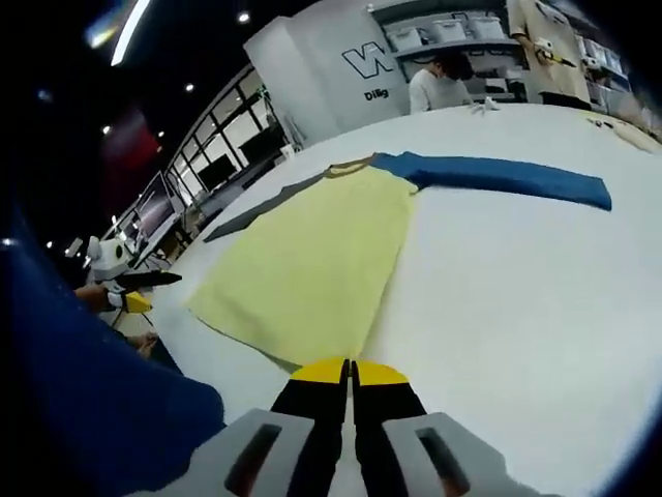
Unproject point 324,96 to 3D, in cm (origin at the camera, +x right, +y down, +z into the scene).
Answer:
(-22.8, -196.3, 212.5)

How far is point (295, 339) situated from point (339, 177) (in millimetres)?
370

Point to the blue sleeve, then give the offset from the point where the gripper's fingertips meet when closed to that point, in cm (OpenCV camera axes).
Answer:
(497, 174), offset (19.2, -16.5, 9.2)

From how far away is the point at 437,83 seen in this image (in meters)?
0.975

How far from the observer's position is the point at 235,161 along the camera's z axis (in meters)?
3.978

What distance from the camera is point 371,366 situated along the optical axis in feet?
0.314

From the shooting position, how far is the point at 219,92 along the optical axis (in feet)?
9.128

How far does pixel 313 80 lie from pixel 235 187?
1.637 metres

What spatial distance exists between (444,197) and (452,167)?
68mm

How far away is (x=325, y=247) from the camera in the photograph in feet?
0.818

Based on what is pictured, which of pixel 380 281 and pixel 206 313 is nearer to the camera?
pixel 380 281

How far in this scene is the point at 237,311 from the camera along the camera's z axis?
0.237m

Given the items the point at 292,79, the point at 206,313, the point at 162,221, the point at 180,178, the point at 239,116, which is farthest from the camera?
the point at 180,178

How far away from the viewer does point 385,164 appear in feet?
1.283

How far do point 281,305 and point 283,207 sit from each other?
29.7 centimetres

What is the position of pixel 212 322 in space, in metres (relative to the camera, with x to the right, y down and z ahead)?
(-0.178, 0.089, 0.250)

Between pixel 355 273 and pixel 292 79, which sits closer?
pixel 355 273

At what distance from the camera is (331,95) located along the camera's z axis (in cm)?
216.1
